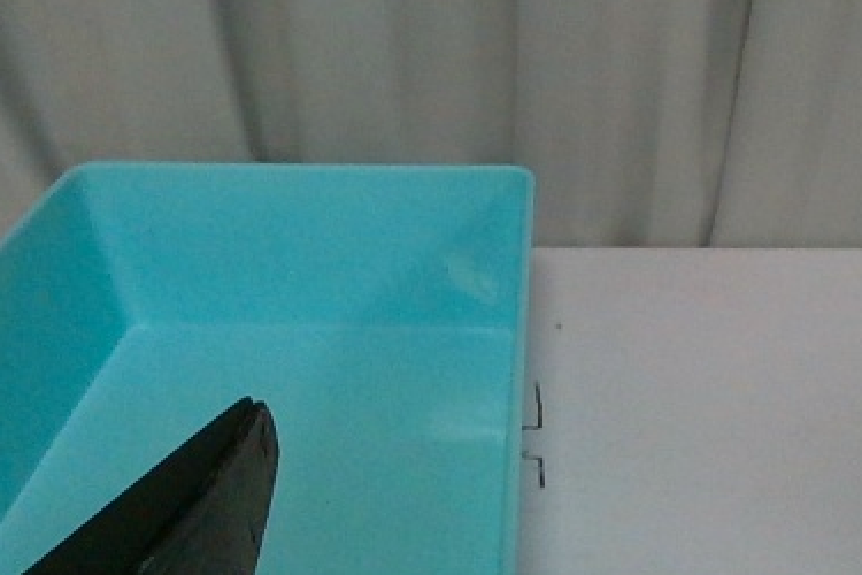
Along the tool's pointing axis, how far past the tip is the turquoise plastic bin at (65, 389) (metres)? 0.274
is the turquoise plastic bin on the gripper's right side
(yes/no) no
